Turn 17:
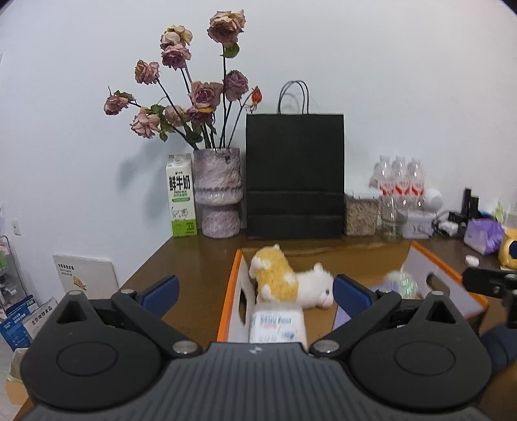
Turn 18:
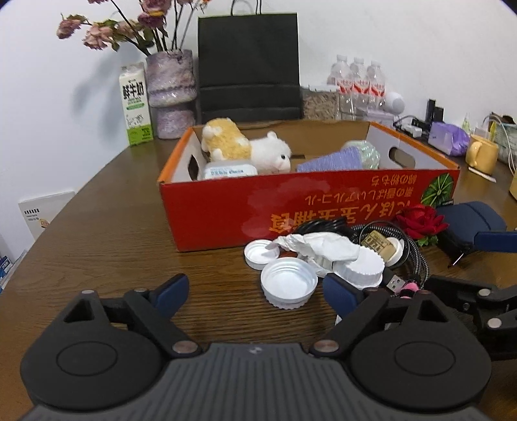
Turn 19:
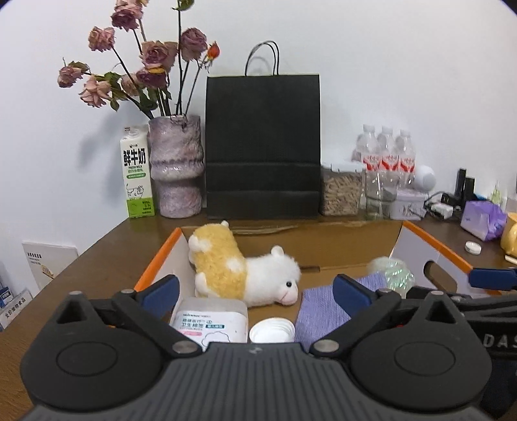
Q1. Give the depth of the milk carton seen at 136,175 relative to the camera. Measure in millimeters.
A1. 541

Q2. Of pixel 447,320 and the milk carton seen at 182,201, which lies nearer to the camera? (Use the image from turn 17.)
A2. pixel 447,320

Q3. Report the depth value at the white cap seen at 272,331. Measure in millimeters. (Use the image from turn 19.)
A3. 188

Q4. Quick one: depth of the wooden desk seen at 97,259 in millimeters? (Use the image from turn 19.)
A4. 360

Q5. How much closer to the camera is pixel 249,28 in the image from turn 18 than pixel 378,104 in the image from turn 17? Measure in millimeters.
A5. 158

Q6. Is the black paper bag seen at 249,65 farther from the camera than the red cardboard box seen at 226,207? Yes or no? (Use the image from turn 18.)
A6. yes

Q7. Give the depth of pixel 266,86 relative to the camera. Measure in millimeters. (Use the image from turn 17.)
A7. 639

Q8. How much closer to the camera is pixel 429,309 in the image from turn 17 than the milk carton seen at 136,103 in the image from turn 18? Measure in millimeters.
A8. 474

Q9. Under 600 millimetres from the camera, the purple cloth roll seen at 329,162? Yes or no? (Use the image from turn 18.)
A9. yes

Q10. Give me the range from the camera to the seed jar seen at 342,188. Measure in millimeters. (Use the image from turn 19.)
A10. 533

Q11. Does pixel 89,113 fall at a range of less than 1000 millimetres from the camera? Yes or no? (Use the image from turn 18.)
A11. yes

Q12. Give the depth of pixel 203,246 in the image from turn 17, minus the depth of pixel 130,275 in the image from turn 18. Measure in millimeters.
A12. 406

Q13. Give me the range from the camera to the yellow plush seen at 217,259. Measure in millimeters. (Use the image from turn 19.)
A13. 248

